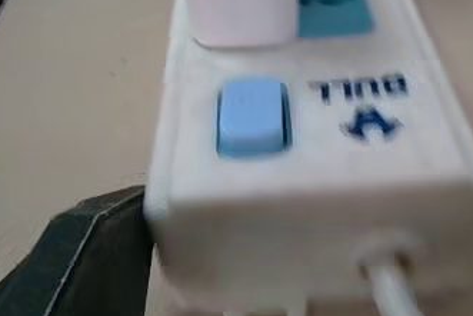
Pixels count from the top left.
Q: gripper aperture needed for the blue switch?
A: 1.2 cm.
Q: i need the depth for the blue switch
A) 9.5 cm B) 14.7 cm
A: A
